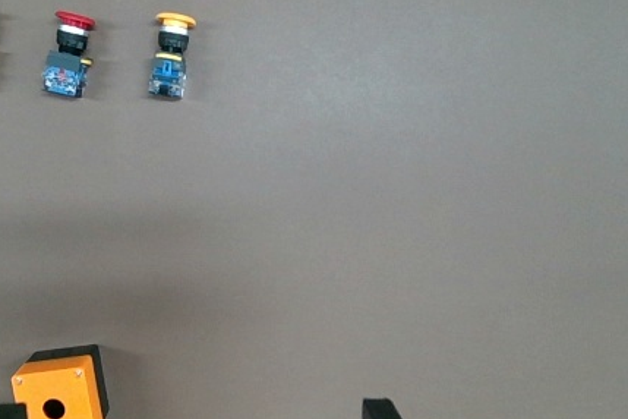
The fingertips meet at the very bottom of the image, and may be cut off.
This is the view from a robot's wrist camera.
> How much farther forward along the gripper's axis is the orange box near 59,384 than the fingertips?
0.365 m
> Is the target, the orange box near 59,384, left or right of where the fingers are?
left
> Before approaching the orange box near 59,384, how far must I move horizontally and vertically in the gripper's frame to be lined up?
left by 0.153 m and down by 0.156 m
